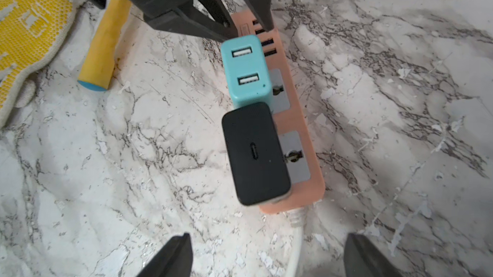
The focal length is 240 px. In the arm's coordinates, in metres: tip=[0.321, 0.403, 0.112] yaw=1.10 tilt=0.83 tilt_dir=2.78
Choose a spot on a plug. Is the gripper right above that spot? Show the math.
Plug: at (255, 154)
Where the gripper would land: (278, 233)
Error right in the picture ≈ -0.006 m
Error up in the picture ≈ 0.041 m
Picture right, in the arm's axes = (cos(yaw), sin(yaw)) = (cos(1.10), sin(1.10)) = (0.454, 0.891)
Picture up, in the arm's axes = (-sin(yaw), cos(yaw)) = (-0.891, 0.454)
Move = error right × picture right + error up × picture up = -0.006 × (0.454, 0.891) + 0.041 × (-0.891, 0.454) = (-0.039, 0.013) m
Target = tip + move = (0.321, 0.403) + (-0.039, 0.013) = (0.282, 0.416) m
Length of the move = √((-0.039)² + 0.013²) = 0.041 m
Lined up (within 0.02 m)? 0.041 ≥ 0.02, so no
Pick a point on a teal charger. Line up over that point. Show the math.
Teal charger: at (248, 79)
Where the gripper would land: (278, 233)
Error right in the picture ≈ -0.011 m
Error up in the picture ≈ 0.082 m
Picture right, in the arm's axes = (cos(yaw), sin(yaw)) = (cos(1.10), sin(1.10)) = (0.454, 0.891)
Picture up, in the arm's axes = (-sin(yaw), cos(yaw)) = (-0.891, 0.454)
Move = error right × picture right + error up × picture up = -0.011 × (0.454, 0.891) + 0.082 × (-0.891, 0.454) = (-0.078, 0.027) m
Target = tip + move = (0.321, 0.403) + (-0.078, 0.027) = (0.243, 0.430) m
Length of the move = √((-0.078)² + 0.027²) = 0.083 m
Lined up before moving (within 0.02 m)? 0.083 ≥ 0.02, so no
